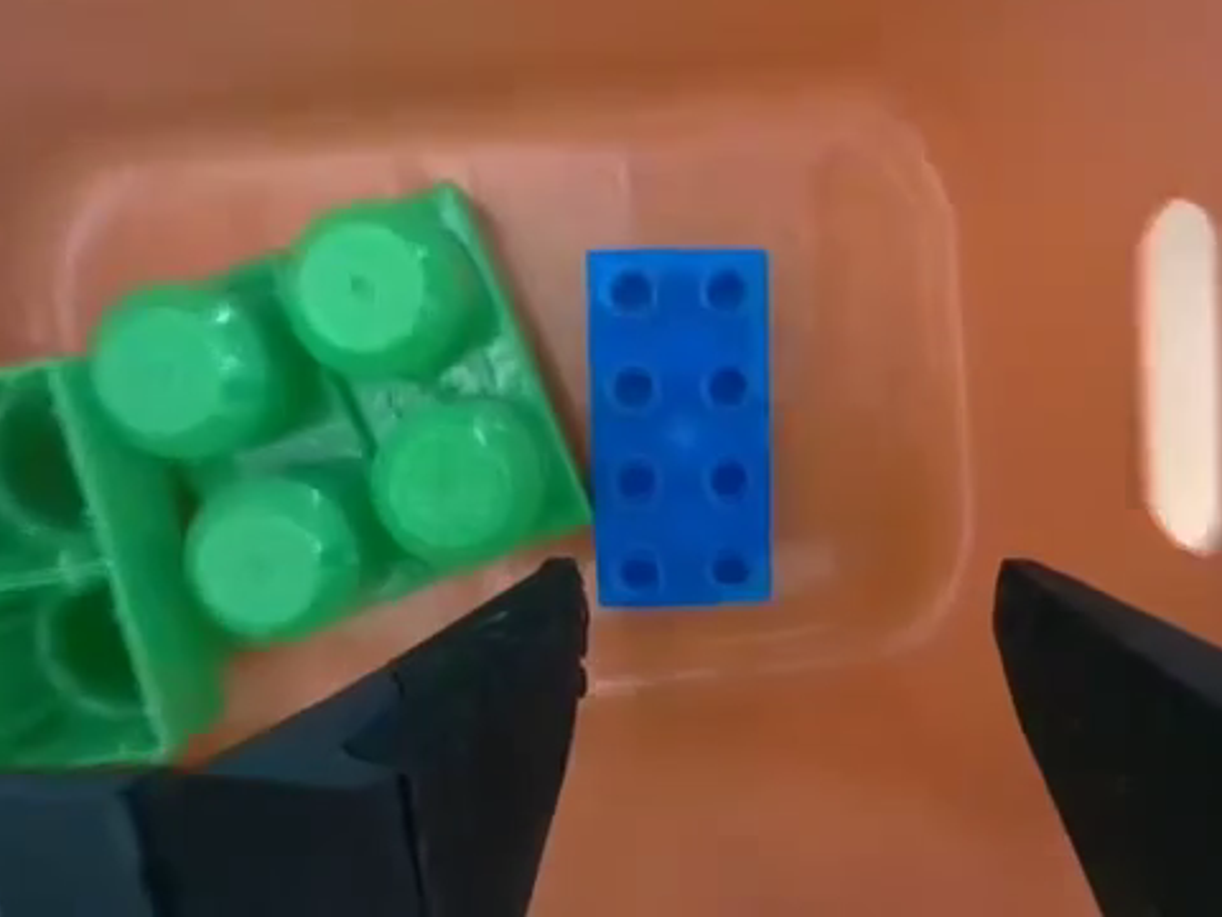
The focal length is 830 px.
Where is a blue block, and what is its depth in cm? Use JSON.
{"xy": [678, 426], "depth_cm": 12.9}
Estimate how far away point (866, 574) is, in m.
0.169
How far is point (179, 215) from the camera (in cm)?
15.0
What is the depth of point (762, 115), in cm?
15.5
